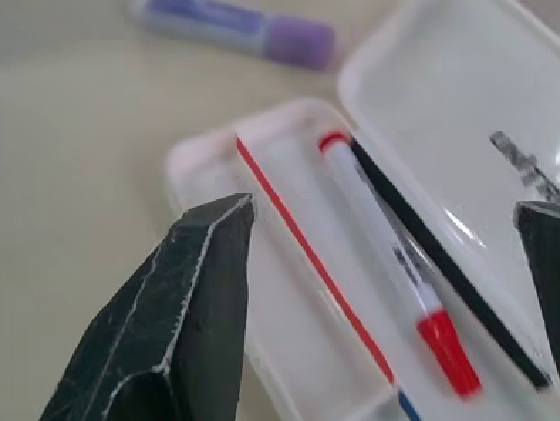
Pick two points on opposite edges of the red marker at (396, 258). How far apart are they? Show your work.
Physical span ≈ 12.6 cm
Edges: (327, 134), (472, 393)
Apparent span = √((472 − 327)² + (393 − 134)²) = 297 px
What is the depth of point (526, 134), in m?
0.23
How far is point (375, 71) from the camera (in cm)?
26.8
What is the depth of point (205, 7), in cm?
30.6
